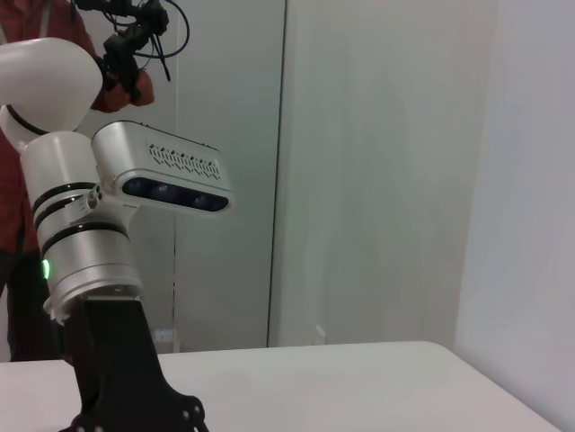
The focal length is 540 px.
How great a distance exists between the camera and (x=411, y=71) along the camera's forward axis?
3.727 ft

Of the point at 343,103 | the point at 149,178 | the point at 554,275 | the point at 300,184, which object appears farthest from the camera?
the point at 300,184

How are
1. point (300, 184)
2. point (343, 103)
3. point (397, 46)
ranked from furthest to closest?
1. point (300, 184)
2. point (343, 103)
3. point (397, 46)

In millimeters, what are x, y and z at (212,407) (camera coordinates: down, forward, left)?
(188, 543, 81)

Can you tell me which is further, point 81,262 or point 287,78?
point 287,78

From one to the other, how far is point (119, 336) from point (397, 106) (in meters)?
0.947

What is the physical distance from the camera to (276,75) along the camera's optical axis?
1.720 metres

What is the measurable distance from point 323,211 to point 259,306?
0.513 metres

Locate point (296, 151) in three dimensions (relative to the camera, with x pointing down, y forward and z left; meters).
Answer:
(-0.201, 1.651, -0.008)

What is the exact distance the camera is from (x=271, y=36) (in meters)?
1.699

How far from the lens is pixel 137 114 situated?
65.66 inches

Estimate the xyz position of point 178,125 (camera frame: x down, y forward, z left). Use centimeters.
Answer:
(-28.7, 169.7, 36.0)

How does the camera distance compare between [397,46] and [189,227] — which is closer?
[397,46]

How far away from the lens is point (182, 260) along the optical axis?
5.809ft

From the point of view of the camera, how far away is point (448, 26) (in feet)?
3.387

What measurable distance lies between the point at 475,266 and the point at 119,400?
50.1 centimetres

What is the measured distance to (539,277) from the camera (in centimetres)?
60.1

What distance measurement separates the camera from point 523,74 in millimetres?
628

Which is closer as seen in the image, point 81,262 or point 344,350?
point 81,262

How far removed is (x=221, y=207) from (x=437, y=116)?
0.785 metres

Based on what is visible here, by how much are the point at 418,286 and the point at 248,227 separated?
31.46 inches

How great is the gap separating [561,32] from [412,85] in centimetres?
56.4

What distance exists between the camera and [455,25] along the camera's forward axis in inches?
39.88
